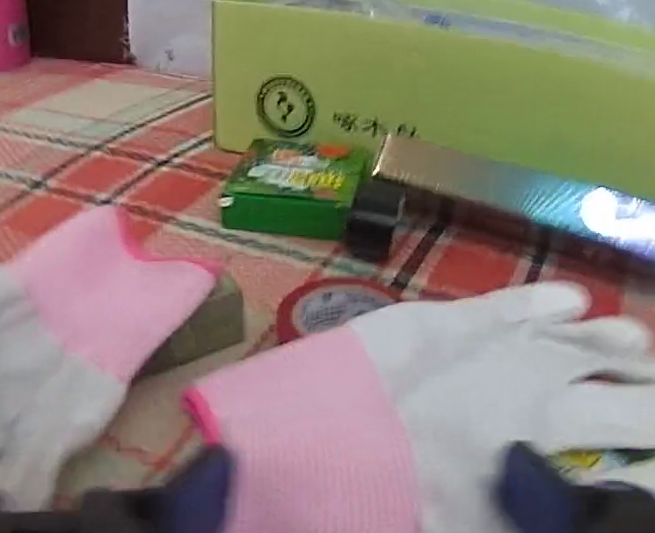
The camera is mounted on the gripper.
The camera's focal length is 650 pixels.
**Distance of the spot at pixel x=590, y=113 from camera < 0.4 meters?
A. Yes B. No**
A

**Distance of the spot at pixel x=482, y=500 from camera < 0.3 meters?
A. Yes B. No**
A

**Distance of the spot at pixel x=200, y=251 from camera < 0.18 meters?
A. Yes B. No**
B

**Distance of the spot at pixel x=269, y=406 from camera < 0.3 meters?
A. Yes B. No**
A

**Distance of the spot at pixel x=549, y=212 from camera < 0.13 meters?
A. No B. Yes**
A

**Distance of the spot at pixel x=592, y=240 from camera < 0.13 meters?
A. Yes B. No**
B

